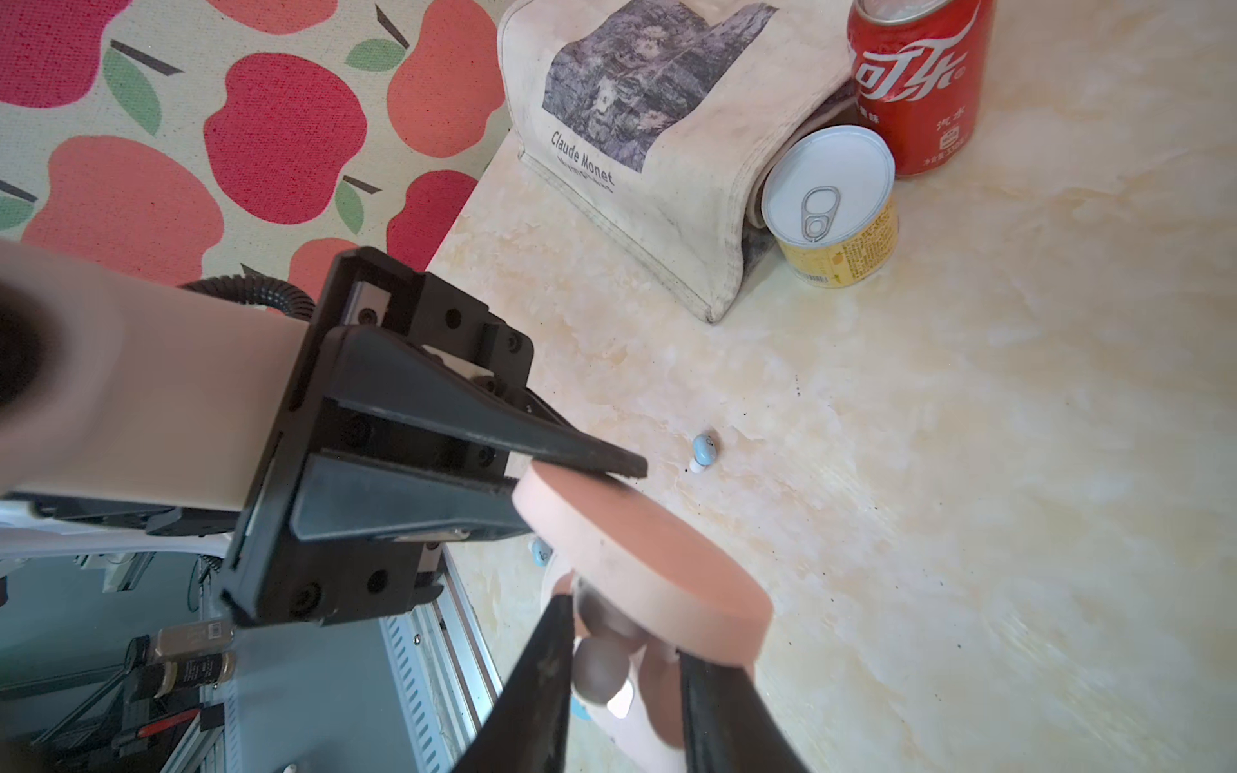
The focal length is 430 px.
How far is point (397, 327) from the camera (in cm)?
13.6
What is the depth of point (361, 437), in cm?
11.6
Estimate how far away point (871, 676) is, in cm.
24.6
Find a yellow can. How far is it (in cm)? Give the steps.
Position in the image: (826, 202)
Opposite edges: (801, 140), (875, 270)
Apparent size = sqrt((875 - 801)**2 + (270 - 140)**2) = 150 px
Actual size ~ 9.2 cm
Distance from the camera = focal length * actual size / apparent size = 430 * 9.2 / 150 = 26.4 cm
